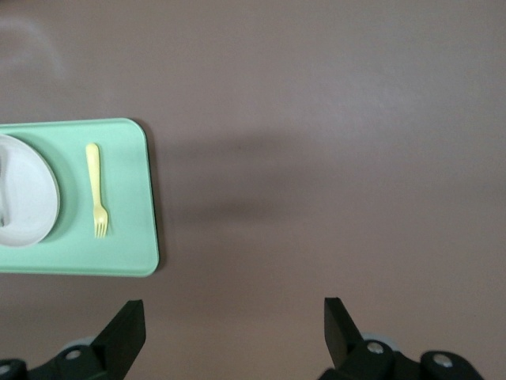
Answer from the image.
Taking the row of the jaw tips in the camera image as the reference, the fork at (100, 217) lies above it.
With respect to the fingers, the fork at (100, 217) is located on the left.
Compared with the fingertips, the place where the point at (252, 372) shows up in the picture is lower.
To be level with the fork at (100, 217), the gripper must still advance 36 centimetres.
